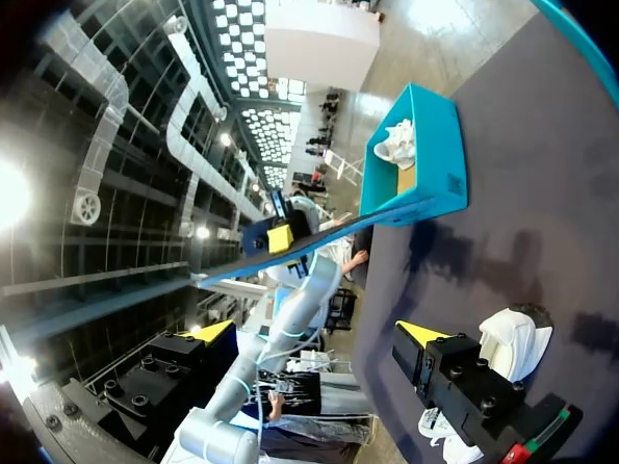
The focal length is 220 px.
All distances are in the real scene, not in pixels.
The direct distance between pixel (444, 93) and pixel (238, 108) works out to 7.21m.
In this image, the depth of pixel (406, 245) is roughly 0.64m.
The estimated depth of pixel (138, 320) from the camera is 3.85m.
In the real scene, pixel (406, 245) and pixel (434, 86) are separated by 2.13m, point to point.
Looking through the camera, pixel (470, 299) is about 0.32m away.
